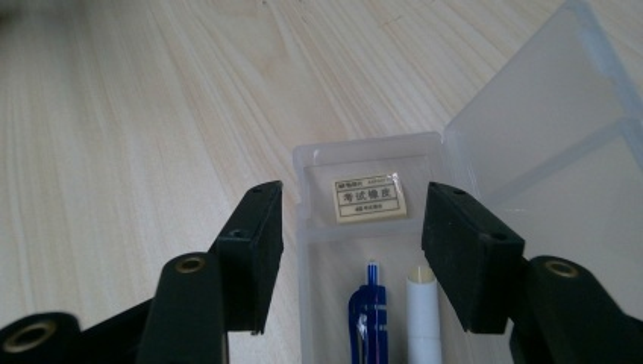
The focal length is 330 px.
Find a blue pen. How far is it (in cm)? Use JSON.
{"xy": [369, 311], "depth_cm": 13.5}
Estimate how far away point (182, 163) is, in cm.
18.4
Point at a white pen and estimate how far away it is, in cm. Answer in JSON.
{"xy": [423, 319], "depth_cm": 13.1}
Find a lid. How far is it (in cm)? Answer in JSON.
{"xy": [546, 129], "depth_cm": 10.0}
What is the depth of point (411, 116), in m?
0.184
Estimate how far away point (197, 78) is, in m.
0.208
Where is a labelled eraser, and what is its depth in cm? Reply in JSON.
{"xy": [369, 199], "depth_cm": 15.4}
